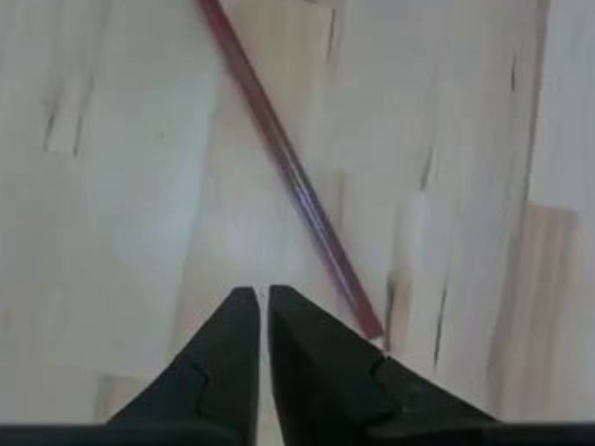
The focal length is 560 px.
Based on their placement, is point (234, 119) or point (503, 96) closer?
point (234, 119)

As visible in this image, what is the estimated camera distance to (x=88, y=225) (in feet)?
0.620

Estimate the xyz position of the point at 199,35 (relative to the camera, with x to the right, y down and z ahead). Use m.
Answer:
(-0.037, -0.071, 0.208)

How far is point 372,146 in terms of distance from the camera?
0.229m

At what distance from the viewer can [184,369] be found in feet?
0.234

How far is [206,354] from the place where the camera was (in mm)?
76

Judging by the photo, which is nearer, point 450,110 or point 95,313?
point 95,313

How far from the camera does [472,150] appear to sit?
24.4 centimetres

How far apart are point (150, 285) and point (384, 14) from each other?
5.66 inches

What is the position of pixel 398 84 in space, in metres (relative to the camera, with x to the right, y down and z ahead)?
(0.040, -0.056, 0.235)

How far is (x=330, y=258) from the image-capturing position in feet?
0.718

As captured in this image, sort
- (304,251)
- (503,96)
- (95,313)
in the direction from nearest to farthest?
(95,313) → (304,251) → (503,96)

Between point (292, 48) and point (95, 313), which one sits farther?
point (292, 48)

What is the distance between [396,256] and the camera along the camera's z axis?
229 millimetres

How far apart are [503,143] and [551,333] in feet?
0.262

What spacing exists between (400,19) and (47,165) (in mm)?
152

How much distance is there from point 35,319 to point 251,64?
122mm

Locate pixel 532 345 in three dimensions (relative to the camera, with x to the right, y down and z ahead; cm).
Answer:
(9.3, 4.9, 24.6)

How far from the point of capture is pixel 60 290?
184mm

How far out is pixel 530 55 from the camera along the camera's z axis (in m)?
0.258

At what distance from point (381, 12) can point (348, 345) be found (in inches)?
7.36

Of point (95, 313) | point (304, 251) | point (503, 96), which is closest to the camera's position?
point (95, 313)
